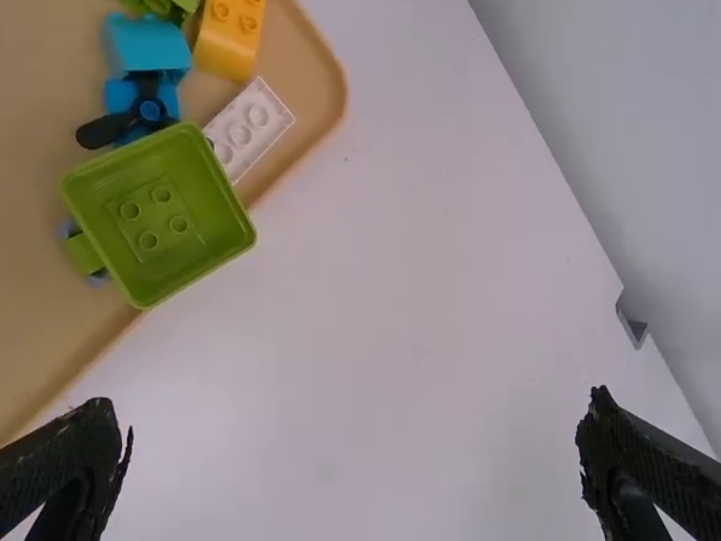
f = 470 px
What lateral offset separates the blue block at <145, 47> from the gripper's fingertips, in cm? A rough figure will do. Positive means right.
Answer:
-9
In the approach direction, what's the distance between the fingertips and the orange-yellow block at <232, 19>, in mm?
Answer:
212
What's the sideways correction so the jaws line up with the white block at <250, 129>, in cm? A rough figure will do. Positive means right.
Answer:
-5
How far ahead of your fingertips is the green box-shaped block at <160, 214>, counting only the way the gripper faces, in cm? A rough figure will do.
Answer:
14
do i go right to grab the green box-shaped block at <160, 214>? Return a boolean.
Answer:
false
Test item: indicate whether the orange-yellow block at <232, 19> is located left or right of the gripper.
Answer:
left
